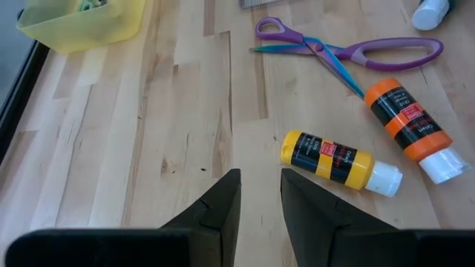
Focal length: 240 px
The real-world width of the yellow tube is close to 3.2 centimeters.
